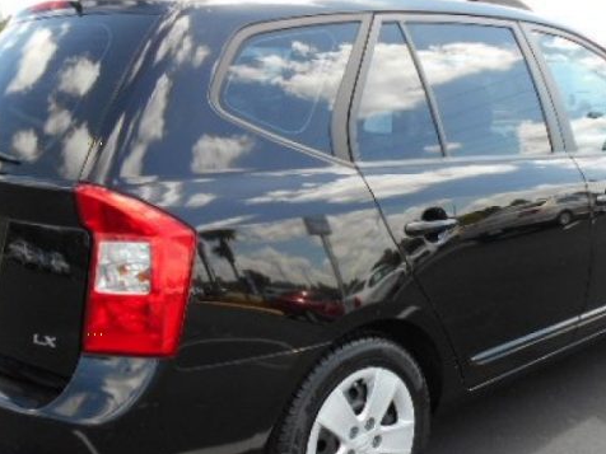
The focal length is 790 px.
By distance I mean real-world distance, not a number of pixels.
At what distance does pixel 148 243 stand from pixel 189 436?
1.78 ft

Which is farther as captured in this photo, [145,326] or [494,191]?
[494,191]

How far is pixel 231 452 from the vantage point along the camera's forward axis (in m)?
2.23

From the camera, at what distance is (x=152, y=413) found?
6.82 ft

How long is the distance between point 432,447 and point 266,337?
55.5 inches

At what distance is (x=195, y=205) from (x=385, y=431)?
1.05 m

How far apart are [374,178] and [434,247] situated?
0.33 m

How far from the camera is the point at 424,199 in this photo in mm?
2683

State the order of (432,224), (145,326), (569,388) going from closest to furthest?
(145,326), (432,224), (569,388)

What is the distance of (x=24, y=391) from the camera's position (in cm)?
224

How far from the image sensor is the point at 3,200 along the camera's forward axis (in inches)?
90.4

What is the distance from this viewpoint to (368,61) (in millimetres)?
2749

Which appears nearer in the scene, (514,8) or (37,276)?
(37,276)

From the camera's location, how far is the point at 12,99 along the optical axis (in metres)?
2.50

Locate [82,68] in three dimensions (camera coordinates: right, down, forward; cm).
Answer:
(-64, -46, 238)

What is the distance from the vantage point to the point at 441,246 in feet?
8.89

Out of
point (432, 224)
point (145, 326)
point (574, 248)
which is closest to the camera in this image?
point (145, 326)

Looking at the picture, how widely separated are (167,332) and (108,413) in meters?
0.25

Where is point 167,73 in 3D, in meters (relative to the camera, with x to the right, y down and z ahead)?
(-0.38, -0.43, 2.26)

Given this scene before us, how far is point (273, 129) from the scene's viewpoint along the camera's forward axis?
2.43 m

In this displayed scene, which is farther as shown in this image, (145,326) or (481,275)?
(481,275)

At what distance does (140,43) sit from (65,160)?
0.40 m

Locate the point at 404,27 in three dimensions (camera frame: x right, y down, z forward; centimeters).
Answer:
(37, -72, 291)
